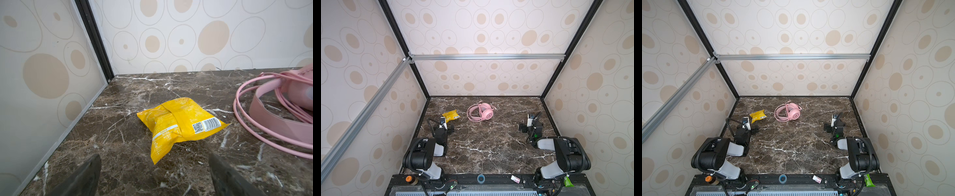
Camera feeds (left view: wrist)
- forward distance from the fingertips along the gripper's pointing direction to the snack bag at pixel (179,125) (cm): 8
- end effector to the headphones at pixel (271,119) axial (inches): 3
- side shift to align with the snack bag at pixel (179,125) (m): right: 0.04
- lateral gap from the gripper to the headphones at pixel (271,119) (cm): right: 20
